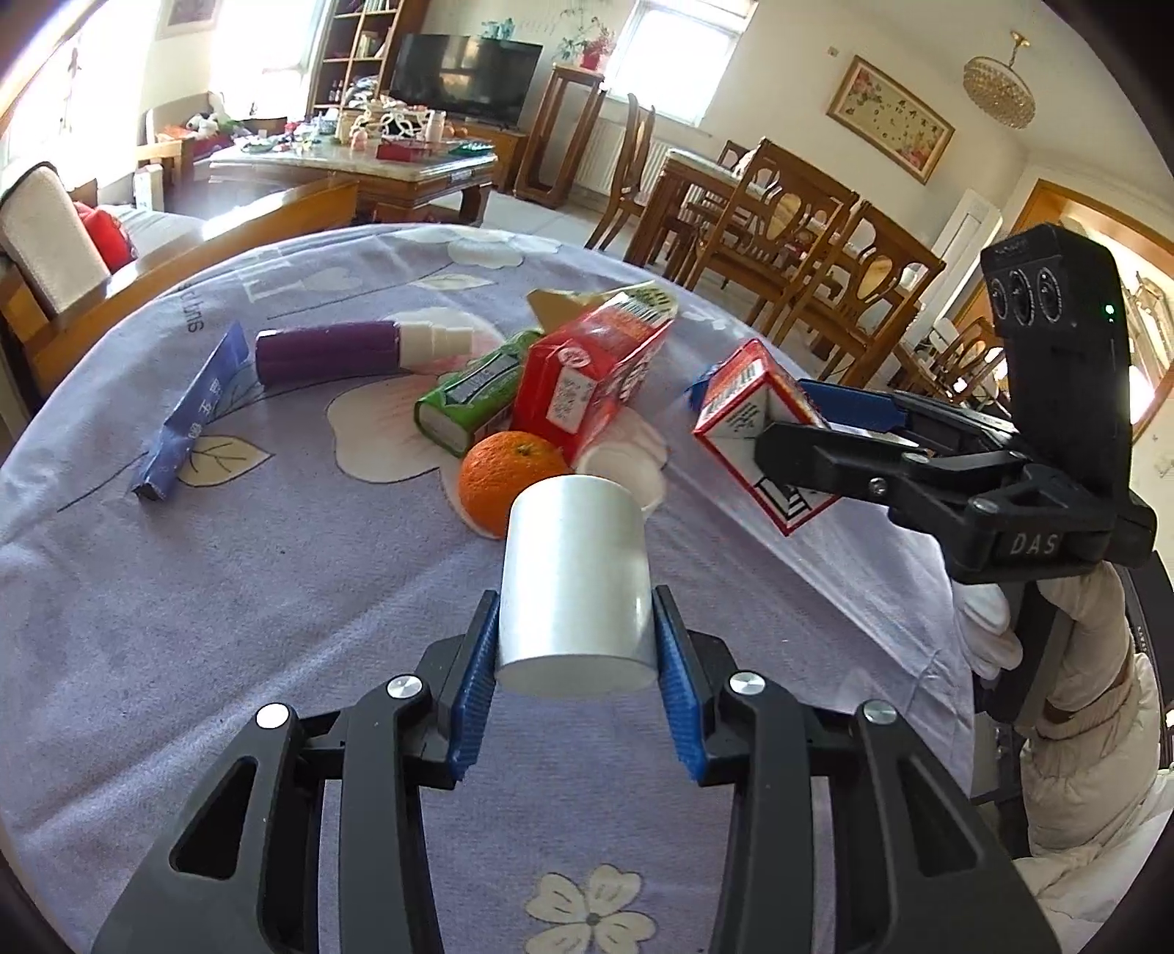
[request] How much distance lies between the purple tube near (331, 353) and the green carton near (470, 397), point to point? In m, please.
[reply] 0.07 m.
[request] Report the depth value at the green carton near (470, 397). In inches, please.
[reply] 7 in.
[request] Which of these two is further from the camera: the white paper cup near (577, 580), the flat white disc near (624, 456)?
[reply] The flat white disc.
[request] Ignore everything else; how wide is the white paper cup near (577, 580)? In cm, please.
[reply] 4 cm.
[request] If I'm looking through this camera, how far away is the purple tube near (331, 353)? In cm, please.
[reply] 18 cm.
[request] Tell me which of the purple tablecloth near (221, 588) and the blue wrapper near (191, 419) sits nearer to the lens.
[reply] The purple tablecloth.
